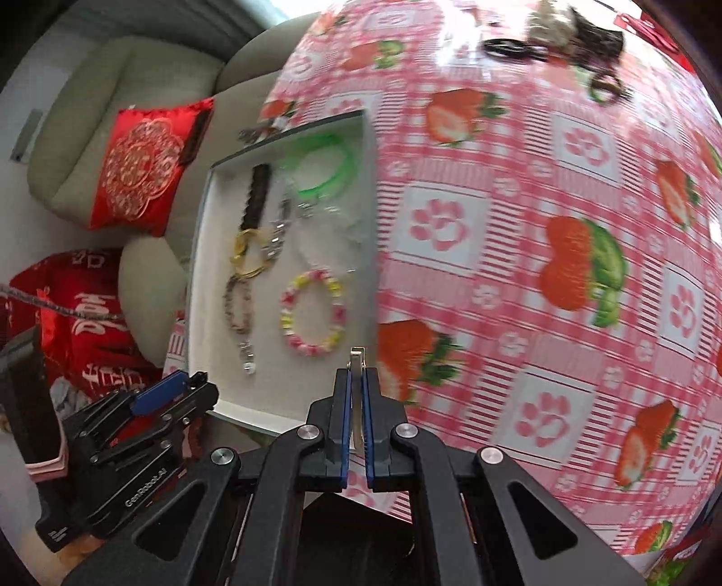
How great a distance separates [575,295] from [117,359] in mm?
951

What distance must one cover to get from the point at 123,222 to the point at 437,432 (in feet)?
2.96

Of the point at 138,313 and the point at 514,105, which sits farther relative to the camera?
the point at 138,313

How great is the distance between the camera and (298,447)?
0.07 m

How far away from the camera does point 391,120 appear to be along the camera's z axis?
0.23 meters

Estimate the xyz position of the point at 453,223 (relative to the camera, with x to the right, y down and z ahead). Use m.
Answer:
(0.079, -0.068, 0.205)

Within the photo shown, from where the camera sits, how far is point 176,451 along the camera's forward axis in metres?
0.11

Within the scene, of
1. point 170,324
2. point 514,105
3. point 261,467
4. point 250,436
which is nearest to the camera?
point 261,467

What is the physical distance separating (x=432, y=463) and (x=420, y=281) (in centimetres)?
16.7

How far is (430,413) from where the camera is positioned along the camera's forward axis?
0.661 ft

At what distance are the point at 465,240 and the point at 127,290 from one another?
2.519 feet

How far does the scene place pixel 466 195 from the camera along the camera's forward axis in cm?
20.2

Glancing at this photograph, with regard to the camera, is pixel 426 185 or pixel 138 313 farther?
pixel 138 313

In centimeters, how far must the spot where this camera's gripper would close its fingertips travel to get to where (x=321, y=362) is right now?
11.1

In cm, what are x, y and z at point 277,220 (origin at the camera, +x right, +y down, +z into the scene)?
(-7.8, -8.9, 26.7)

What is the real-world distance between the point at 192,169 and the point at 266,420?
2.025 feet

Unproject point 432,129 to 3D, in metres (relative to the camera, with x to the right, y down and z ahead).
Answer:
(0.075, -0.170, 0.217)

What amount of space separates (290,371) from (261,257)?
0.12 metres

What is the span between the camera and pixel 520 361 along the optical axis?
6.97 inches

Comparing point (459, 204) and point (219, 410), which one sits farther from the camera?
point (219, 410)

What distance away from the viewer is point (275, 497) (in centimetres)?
5.0

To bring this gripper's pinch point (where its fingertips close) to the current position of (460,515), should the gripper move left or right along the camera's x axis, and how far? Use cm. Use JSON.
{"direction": "right", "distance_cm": 2.1}

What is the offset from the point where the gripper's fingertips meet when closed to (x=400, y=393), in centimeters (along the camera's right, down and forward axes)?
(3.6, 3.2, 8.3)

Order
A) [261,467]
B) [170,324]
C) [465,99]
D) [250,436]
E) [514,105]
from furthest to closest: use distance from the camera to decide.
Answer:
[170,324]
[250,436]
[465,99]
[514,105]
[261,467]

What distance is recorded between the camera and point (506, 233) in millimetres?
188

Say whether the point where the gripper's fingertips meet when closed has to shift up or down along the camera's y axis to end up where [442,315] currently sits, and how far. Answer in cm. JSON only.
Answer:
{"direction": "up", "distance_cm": 3.1}

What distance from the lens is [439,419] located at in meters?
0.20
